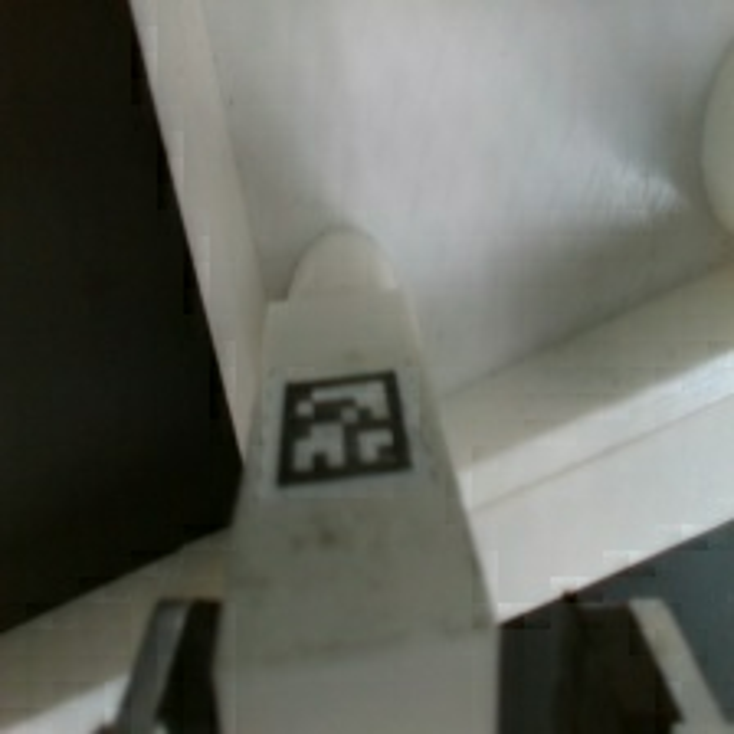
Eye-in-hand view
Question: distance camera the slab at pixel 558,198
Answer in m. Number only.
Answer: 0.137

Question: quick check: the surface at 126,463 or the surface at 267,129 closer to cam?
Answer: surface at 267,129

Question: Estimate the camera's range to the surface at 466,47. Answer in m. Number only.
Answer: 0.128

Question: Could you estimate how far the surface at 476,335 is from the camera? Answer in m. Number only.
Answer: 0.145

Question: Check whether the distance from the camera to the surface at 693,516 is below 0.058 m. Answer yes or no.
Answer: no

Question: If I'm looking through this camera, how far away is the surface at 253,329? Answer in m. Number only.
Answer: 0.126

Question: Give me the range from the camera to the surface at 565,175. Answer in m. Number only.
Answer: 0.136

